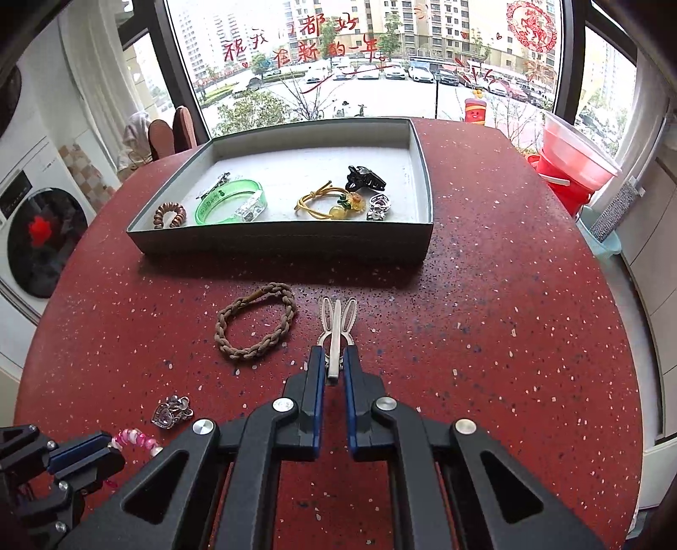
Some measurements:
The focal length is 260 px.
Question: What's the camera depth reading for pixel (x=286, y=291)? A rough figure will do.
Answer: Roughly 0.18 meters

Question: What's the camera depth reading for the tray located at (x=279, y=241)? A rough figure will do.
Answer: Roughly 0.19 meters

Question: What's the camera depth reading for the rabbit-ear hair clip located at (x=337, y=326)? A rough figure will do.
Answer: Roughly 0.14 meters

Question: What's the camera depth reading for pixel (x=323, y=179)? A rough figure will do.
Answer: Roughly 0.26 meters

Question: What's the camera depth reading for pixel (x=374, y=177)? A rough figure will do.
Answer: Roughly 0.22 meters

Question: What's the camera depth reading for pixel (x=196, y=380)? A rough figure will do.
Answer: Roughly 0.15 meters

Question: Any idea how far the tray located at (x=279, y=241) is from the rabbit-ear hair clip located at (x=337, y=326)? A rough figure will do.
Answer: Roughly 0.08 meters

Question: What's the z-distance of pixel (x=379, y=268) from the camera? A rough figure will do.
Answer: Roughly 0.18 meters

